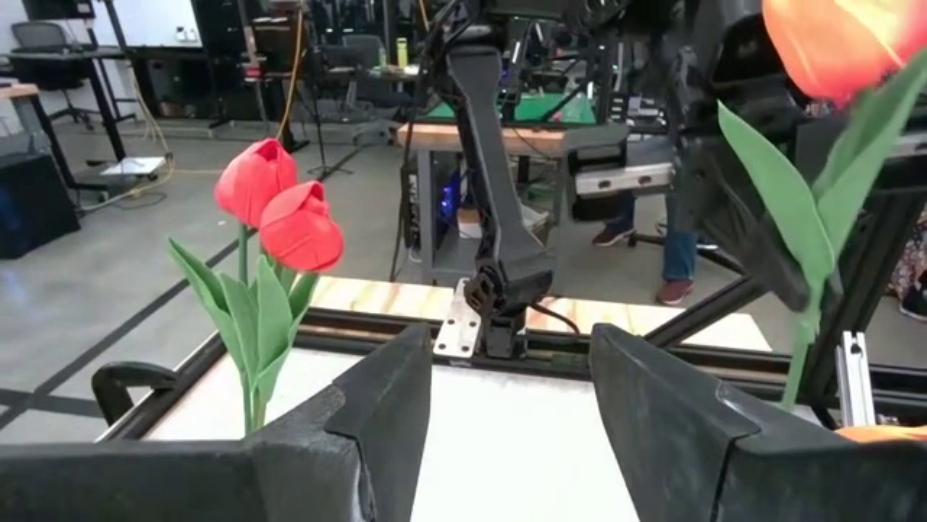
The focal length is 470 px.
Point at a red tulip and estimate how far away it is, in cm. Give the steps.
Location: (300, 232)
Edge pixels: (282, 191), (315, 270)
Span in the image = √((315 - 282)² + (270 - 191)²) = 86 px
Real span ≈ 4.1 cm
Depth = focal length · real span / span in the image = 470 · 4.1 / 86 = 22.4 cm
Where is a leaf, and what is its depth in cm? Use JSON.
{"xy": [242, 306], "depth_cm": 26.0}
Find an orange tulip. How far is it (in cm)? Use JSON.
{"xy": [832, 31], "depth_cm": 18.0}
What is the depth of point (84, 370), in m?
1.819
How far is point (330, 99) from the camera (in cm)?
462.1
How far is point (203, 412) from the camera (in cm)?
52.4
